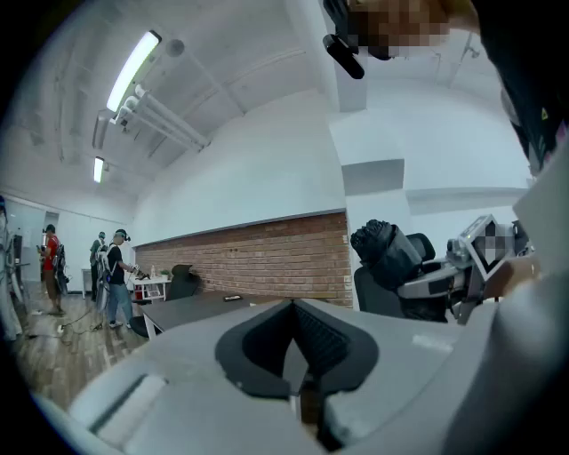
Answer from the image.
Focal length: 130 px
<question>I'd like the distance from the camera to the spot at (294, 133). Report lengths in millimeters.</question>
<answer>1129</answer>
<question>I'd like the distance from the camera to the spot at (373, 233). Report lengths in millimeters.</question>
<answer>197</answer>
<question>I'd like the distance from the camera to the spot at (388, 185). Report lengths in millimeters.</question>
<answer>712</answer>
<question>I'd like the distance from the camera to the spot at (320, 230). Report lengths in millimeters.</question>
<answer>1043</answer>
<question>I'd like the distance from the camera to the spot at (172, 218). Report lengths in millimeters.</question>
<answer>1676</answer>
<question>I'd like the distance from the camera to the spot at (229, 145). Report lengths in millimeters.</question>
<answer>1446</answer>
